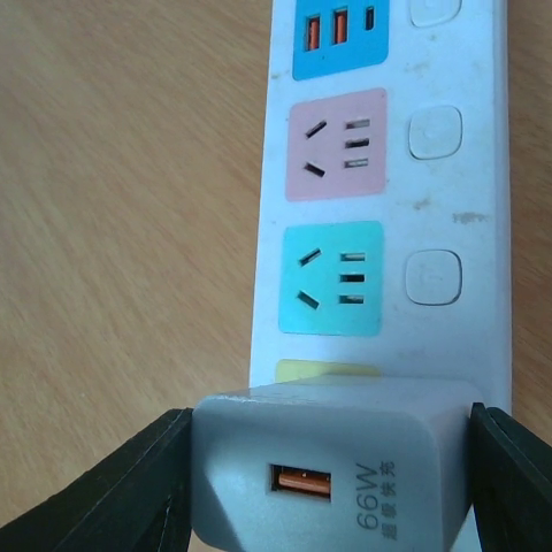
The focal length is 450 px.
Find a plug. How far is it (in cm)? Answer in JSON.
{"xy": [327, 462], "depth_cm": 7.5}
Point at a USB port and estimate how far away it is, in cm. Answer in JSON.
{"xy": [293, 480], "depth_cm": 7.8}
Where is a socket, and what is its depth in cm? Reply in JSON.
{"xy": [337, 135], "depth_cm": 14.1}
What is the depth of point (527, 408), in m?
0.137
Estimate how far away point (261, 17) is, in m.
0.201
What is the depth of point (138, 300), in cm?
20.9
